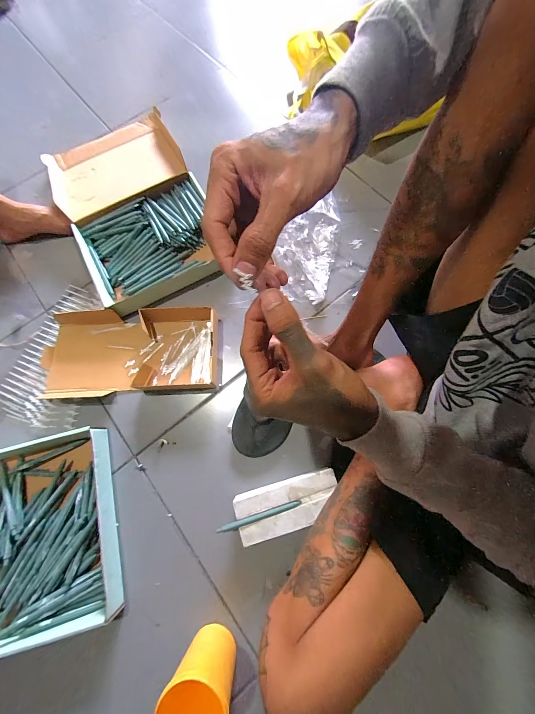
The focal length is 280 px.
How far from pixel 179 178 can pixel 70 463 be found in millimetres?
660

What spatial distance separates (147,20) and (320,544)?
1866 millimetres

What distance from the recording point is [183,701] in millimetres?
336

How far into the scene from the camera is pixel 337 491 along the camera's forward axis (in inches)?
17.24

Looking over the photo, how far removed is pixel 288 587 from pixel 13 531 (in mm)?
477

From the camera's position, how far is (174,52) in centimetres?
123.7

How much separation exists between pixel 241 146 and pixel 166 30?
1.612 m

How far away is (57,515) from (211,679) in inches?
13.93

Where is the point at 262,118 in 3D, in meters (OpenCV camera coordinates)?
(-0.014, -0.729, 0.843)

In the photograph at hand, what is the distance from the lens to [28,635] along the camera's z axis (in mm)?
421

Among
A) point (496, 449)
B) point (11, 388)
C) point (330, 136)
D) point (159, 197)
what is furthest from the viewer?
point (159, 197)

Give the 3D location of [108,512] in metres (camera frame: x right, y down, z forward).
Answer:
(-0.274, 0.269, 0.475)

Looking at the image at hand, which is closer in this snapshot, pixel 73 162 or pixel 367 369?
pixel 367 369

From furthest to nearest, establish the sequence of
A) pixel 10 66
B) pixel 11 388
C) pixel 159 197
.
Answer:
pixel 10 66, pixel 159 197, pixel 11 388

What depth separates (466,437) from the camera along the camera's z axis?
0.348m

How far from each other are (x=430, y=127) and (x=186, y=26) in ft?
5.038

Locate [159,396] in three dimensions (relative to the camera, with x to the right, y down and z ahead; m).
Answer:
(-0.222, 0.081, 0.564)

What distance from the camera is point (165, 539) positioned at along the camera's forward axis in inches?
19.15

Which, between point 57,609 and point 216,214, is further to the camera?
point 57,609

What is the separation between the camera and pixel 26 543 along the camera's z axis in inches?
18.53

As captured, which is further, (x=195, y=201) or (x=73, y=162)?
(x=73, y=162)

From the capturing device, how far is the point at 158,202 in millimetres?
651

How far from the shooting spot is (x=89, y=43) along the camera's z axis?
3.651ft
